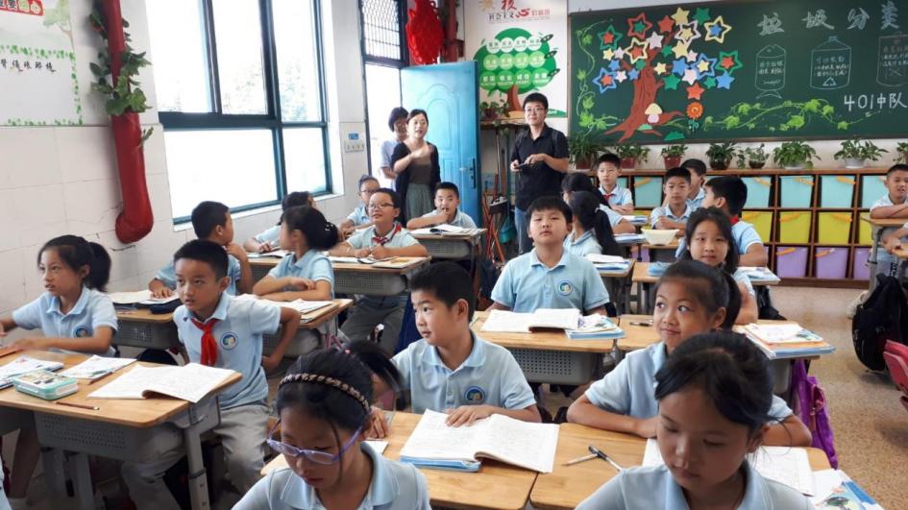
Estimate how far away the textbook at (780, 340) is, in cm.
220.7
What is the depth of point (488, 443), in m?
1.514
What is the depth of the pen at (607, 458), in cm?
148.7
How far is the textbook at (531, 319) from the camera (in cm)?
252.7
